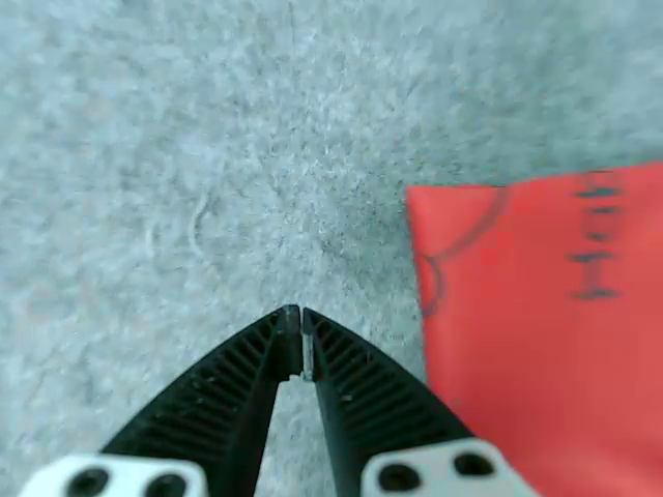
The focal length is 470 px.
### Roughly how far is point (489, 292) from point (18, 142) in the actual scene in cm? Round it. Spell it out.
Sixteen centimetres

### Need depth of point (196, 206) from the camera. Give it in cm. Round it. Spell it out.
Sixteen centimetres

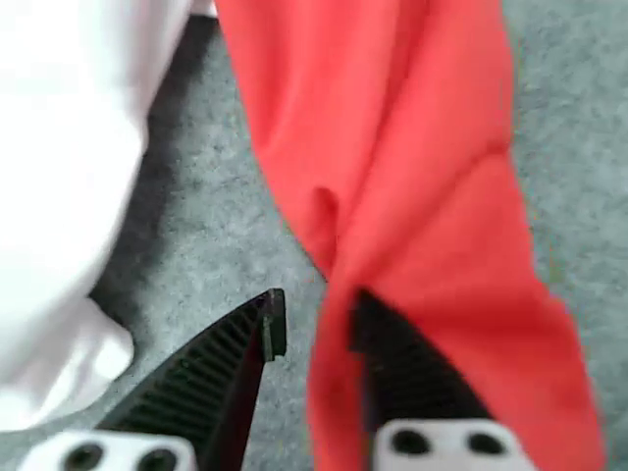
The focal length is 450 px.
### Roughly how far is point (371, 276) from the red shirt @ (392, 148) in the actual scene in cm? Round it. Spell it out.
Four centimetres

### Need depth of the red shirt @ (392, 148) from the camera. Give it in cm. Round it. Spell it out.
Fourteen centimetres

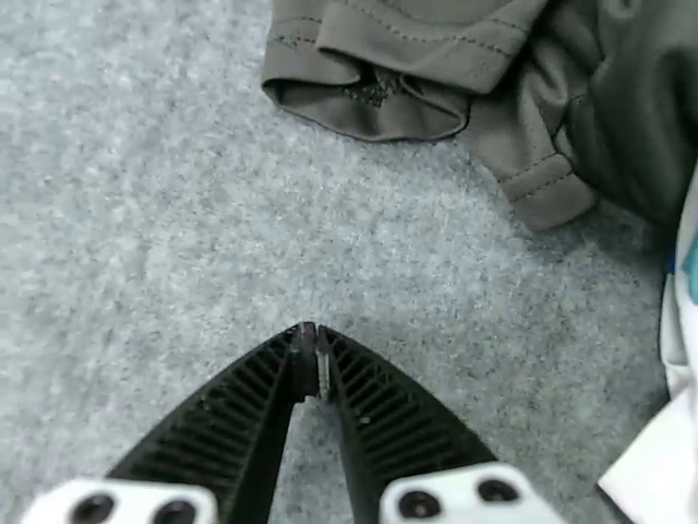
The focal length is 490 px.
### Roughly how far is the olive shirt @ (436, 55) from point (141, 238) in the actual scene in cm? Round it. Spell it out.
Ten centimetres

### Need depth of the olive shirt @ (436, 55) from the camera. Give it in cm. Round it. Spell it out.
Thirteen centimetres

